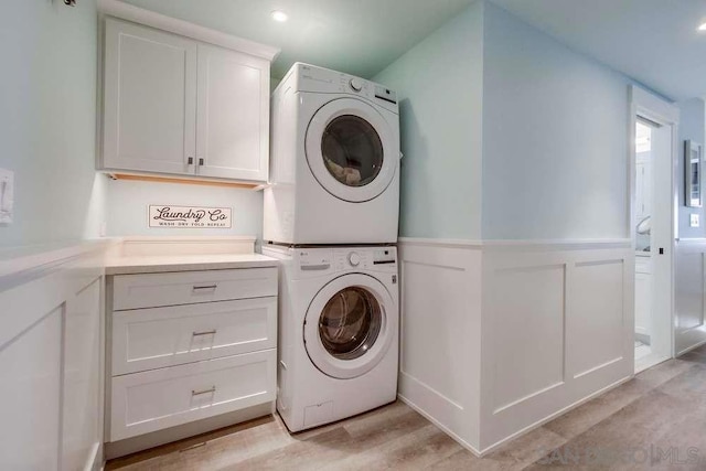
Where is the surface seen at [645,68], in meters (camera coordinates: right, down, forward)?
(2.10, -1.19, 2.22)

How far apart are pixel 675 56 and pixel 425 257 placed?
2.19m

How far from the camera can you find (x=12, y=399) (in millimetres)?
528

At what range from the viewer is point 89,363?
1144 mm

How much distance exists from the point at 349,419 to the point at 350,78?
6.54 feet

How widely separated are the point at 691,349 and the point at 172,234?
15.1 ft

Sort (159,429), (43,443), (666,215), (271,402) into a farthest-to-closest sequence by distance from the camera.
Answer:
1. (666,215)
2. (271,402)
3. (159,429)
4. (43,443)

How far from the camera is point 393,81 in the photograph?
223 centimetres

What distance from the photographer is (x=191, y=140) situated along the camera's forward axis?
6.07ft

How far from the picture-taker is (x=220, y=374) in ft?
5.40

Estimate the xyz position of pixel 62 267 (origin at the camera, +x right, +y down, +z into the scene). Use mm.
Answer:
(-700, 77, 746)

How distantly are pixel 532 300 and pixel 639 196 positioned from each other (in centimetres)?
303

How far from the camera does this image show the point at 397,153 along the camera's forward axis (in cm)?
194

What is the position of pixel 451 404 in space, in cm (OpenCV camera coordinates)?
(54, 92, 168)

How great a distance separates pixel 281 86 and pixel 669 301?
3619 mm

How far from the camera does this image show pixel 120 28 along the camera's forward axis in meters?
1.66

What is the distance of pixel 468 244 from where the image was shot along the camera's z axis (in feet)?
5.21

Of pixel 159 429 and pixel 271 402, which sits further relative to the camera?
pixel 271 402

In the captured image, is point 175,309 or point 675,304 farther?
point 675,304

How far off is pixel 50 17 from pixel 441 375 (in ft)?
7.18

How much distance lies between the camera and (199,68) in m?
1.85

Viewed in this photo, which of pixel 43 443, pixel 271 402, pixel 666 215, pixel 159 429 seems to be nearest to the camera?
pixel 43 443
